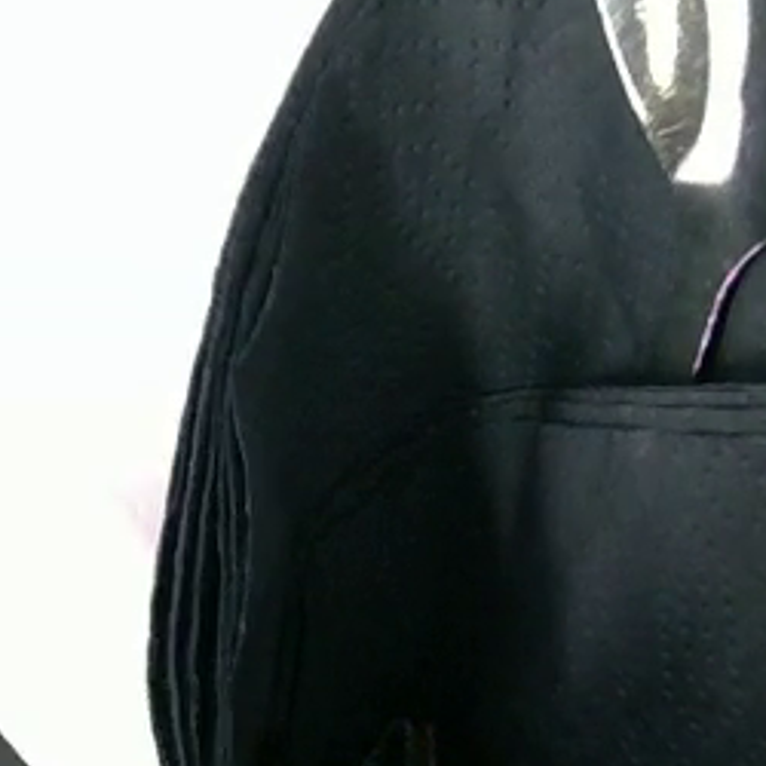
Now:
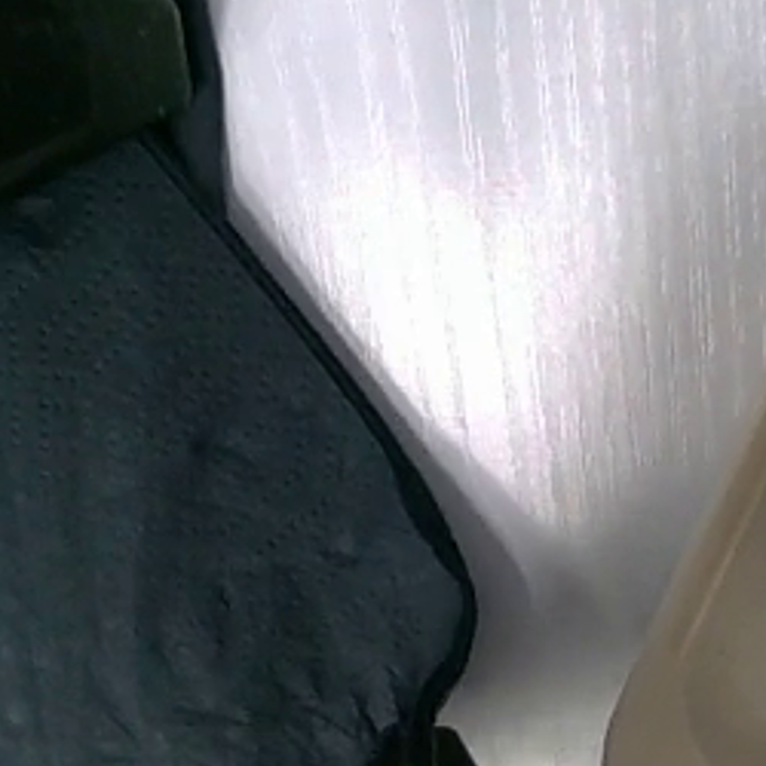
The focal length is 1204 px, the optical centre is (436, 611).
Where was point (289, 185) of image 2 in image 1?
out of view
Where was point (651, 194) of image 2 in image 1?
out of view
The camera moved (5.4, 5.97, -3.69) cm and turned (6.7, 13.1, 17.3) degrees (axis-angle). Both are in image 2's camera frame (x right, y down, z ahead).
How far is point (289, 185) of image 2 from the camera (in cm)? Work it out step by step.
Same point in image 1: out of view, so can't triangulate
Depth ≈ 13.3 cm
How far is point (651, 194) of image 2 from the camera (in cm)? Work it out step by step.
Same point in image 1: out of view, so can't triangulate
Depth ≈ 11.6 cm
